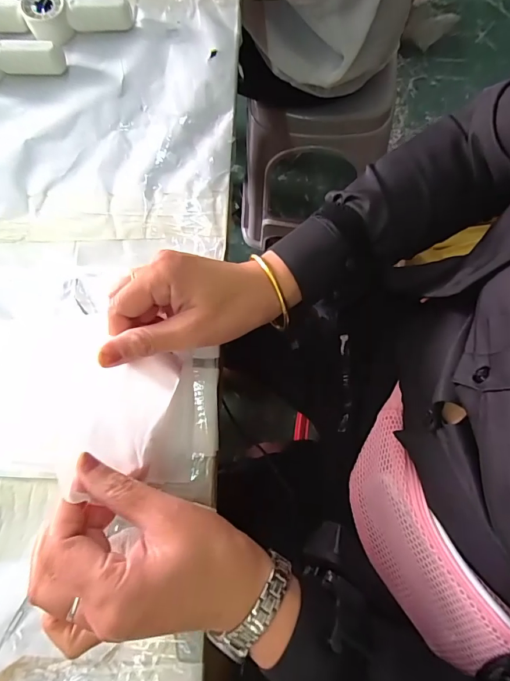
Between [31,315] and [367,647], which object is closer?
[367,647]

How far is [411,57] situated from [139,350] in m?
1.484

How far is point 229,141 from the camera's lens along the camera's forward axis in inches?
15.54

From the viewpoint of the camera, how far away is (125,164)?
393mm

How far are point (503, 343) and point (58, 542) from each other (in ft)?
0.846

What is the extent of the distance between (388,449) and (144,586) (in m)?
0.215

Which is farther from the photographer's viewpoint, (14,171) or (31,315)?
(14,171)

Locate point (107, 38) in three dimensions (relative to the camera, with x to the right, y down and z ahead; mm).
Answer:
(-163, -335, 433)

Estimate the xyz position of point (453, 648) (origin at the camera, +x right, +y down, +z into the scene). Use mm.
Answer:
(144, 222, 323)

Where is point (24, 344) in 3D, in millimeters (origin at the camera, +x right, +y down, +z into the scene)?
(-195, 2, 351)

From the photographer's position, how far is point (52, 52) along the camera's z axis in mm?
401

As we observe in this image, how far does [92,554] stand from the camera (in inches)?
9.13

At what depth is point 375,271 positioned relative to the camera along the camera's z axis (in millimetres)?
334

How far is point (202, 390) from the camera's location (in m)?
0.336

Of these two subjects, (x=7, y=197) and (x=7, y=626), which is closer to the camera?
(x=7, y=626)

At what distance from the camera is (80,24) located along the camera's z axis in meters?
0.422

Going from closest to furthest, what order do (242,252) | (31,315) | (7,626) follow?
(7,626) < (31,315) < (242,252)

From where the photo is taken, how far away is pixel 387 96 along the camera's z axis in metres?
0.710

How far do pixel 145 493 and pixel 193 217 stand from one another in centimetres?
23.7

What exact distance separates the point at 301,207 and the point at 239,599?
1.097m

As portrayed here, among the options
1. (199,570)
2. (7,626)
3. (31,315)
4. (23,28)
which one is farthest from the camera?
(23,28)

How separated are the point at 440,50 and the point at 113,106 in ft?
4.381

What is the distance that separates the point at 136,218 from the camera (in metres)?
0.378
